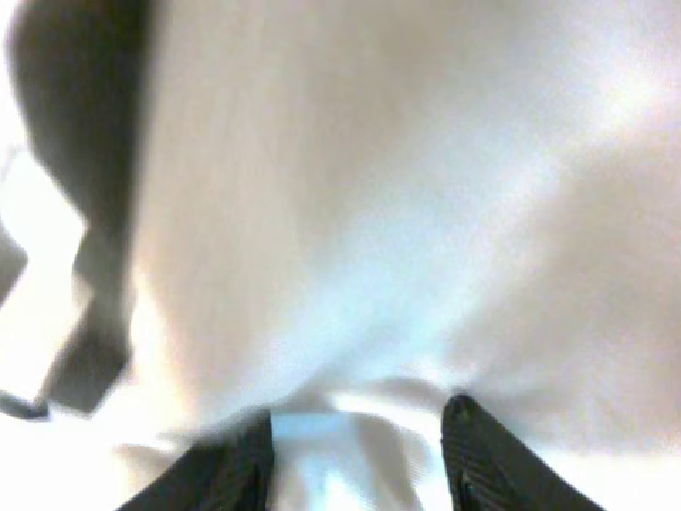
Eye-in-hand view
[request] From where this photo was taken, how far away is the point at (467, 391) (cm)? Answer in JSON.
[reply] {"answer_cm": 10.0}
[request] From where this photo was taken, how far away is the point at (207, 456) (cm)? Answer in JSON.
[reply] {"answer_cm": 6.7}
[request] From where this photo was taken, how far away is the point at (266, 429) (cm)? Answer in JSON.
[reply] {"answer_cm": 9.2}
[request] From where this photo was taken, how far away is the point at (522, 464) (cm)? Answer in JSON.
[reply] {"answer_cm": 6.3}
